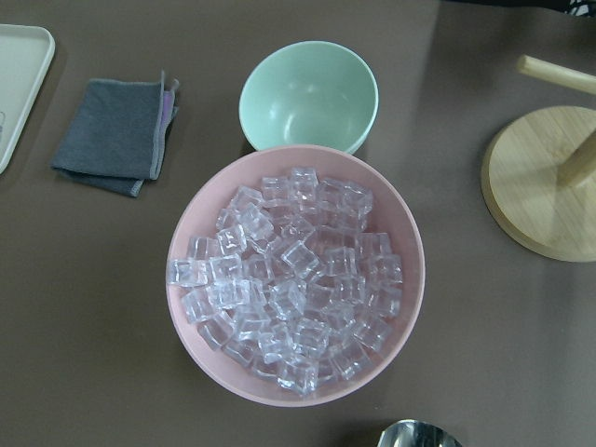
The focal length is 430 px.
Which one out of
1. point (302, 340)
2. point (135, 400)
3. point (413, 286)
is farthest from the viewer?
point (135, 400)

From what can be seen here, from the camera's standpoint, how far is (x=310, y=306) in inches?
14.04

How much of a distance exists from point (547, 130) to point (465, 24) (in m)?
0.153

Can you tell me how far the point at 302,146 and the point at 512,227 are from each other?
0.675ft

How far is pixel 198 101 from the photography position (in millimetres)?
502

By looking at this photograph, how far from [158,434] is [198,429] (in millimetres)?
40

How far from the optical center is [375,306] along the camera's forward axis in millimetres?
343

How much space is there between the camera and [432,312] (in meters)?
0.389

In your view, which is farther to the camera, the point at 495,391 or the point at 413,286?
the point at 495,391

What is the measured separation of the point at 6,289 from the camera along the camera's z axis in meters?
0.473

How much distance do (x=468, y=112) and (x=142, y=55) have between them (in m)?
0.394

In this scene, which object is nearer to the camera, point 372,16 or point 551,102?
point 551,102

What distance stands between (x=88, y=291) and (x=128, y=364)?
9.1 cm

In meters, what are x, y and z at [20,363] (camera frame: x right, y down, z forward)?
(-0.289, 0.147, 0.444)

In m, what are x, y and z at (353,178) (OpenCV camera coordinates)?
(0.046, -0.037, 0.361)

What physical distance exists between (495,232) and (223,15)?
0.407 m

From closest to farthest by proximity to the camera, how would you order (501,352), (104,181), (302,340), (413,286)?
(413,286) → (302,340) → (501,352) → (104,181)

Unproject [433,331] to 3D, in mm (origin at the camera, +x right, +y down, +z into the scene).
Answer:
(120, 98, 384)

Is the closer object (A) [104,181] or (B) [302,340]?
(B) [302,340]

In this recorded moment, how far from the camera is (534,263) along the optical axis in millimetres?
387

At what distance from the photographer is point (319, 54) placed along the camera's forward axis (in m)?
0.431

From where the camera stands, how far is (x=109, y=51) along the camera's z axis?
0.548 meters

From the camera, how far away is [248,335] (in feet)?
1.129
